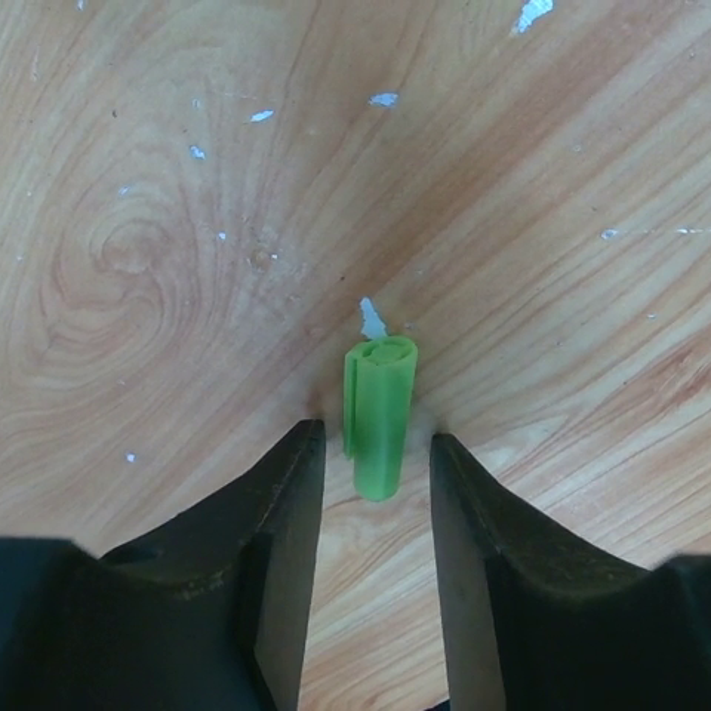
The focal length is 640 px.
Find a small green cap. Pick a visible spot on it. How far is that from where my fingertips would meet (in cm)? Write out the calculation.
Where the fingertips would meet: at (375, 442), depth: about 14.9 cm
Small green cap: at (379, 415), depth: about 13.7 cm
Ahead = object depth - fingertip depth = 13.7 - 14.9 = -1.2 cm
Right of the fingertips: about 0.1 cm
Down from the fingertips: about -0.7 cm
Total distance = sqrt(ahead^2 + right^2 + down^2) = sqrt((-1.2)^2 + 0.1^2 + (-0.7)^2) = 1.4 cm
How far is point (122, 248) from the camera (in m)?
0.126
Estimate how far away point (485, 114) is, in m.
0.105
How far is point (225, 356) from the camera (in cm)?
14.0
